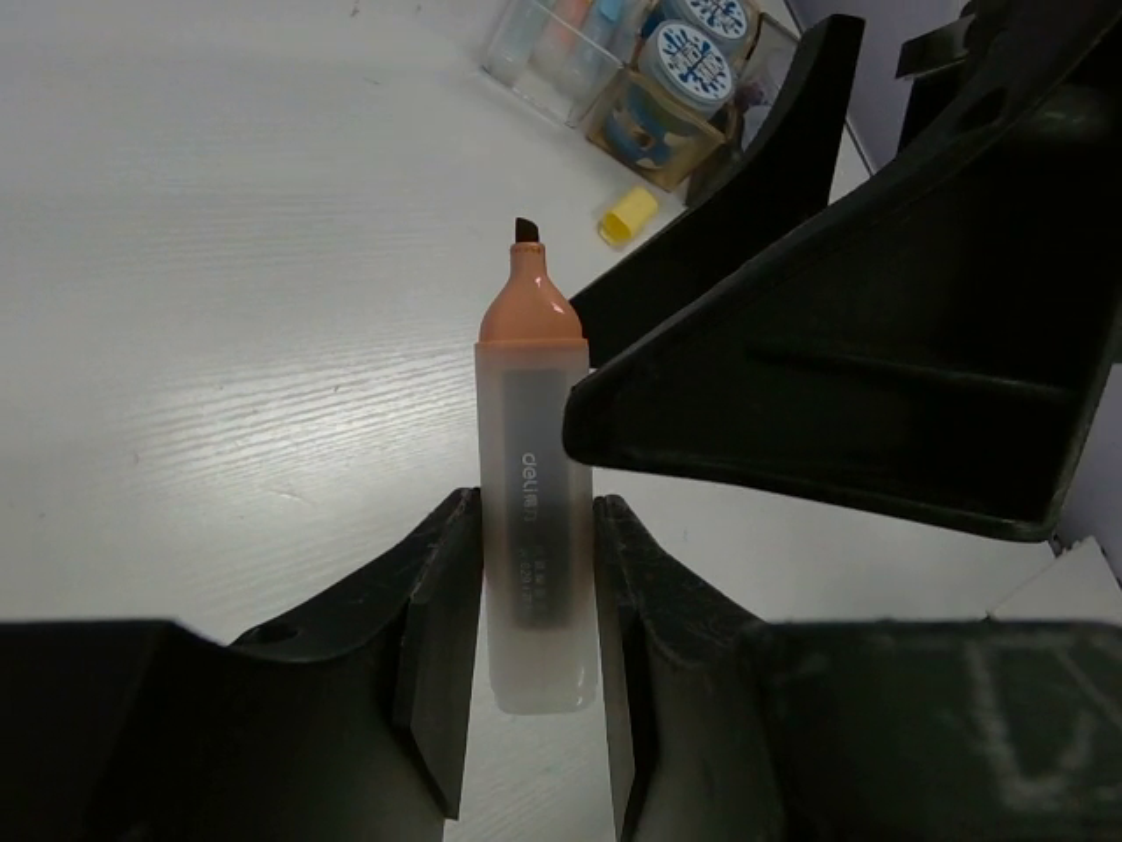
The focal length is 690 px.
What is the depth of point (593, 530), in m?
0.143
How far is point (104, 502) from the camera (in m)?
0.267
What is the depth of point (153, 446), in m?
0.282
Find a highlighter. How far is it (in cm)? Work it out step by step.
Location: (532, 351)
Edge pixels: (528, 221), (542, 712)
Apparent size = √((542 - 528)² + (712 - 221)²) = 491 px
Actual size ≈ 10.4 cm
Distance from the camera = focal length × actual size / apparent size = 690 × 10.4 / 491 = 14.6 cm
